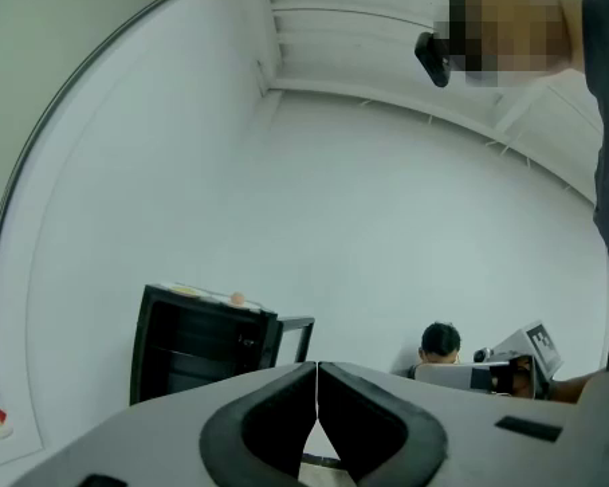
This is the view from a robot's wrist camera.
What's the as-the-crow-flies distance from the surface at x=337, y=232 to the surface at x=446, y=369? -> Roughly 1.13 m.
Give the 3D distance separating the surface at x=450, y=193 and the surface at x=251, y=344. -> Roughly 1.54 m.
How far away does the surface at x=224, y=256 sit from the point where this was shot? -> Roughly 1.29 m.
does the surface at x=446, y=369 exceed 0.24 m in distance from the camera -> No.
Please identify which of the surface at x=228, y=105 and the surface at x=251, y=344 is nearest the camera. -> The surface at x=251, y=344.
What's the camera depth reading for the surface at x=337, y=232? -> Roughly 1.25 m.
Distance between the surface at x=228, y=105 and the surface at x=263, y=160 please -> Roughly 0.46 m.
